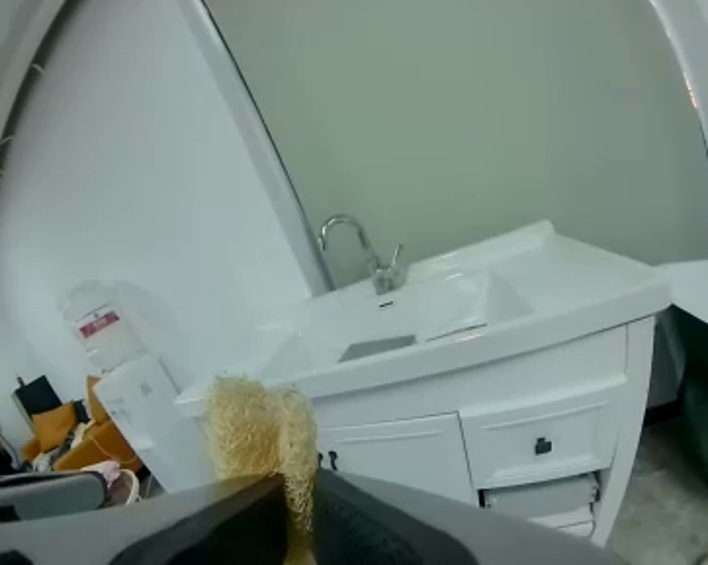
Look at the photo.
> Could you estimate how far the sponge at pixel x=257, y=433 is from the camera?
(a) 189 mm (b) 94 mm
b
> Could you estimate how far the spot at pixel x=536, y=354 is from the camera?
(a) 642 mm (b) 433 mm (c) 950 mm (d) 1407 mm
b
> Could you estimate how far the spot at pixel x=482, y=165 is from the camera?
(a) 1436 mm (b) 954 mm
b
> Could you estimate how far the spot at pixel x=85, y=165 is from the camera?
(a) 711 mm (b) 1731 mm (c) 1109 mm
c
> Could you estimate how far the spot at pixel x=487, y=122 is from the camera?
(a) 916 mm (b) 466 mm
a
